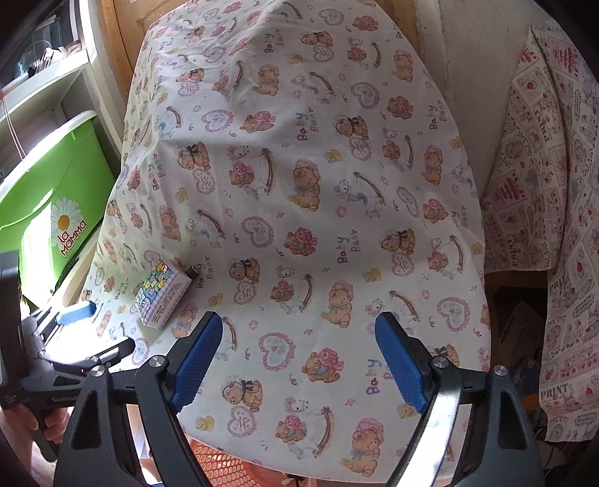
[INFO] the cloth at 318,168-the point at 388,400 closer to camera: the point at 388,400
[INFO] depth to the point at 165,318: 22 cm
[INFO] the point at 221,94 depth value: 20 cm
[INFO] depth reading for the point at 148,292: 22 cm
